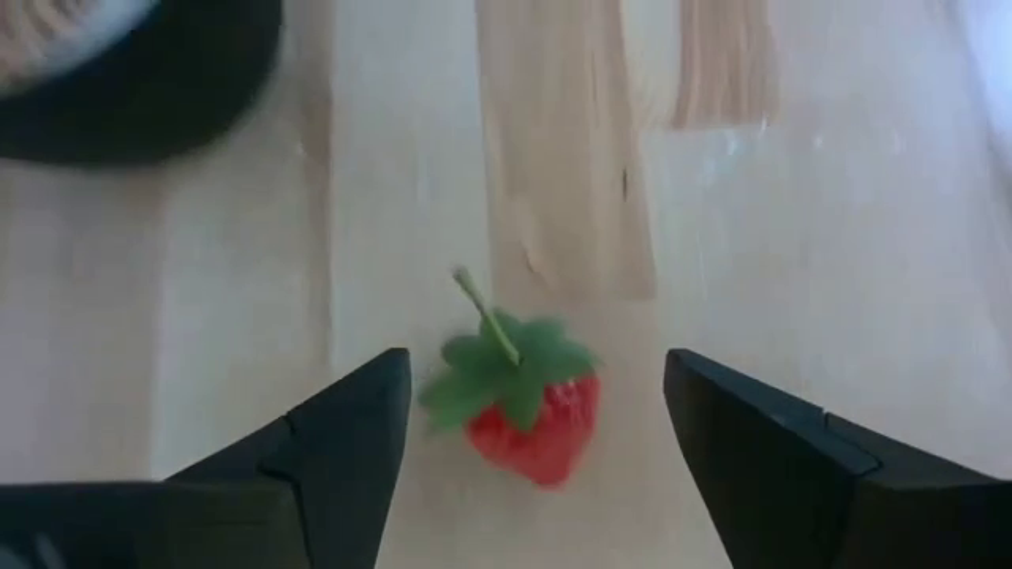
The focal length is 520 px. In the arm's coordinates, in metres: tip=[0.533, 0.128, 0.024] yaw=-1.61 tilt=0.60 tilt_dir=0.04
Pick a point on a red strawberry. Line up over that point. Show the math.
Red strawberry: pixel (530, 414)
Where the gripper would land: (551, 377)
Gap right in the picture ≈ -0.006 m
Gap up in the picture ≈ -0.008 m
Picture right, in the arm's axes = (cos(yaw), sin(yaw)) = (cos(-1.61), sin(-1.61)) = (-0.039, -0.999)
Picture up, in the arm's axes = (-sin(yaw), cos(yaw)) = (0.999, -0.039)
Move = gap right × picture right + gap up × picture up = -0.006 × (-0.039, -0.999) + (-0.008) × (0.999, -0.039) = (-0.008, 0.006) m
Target = tip + move = (0.533, 0.128) + (-0.008, 0.006) = (0.525, 0.134) m
Length of the move = √((-0.008)² + 0.006²) = 0.010 m
Already lined up (within 0.02 m)? 0.010 < 0.02, so yes
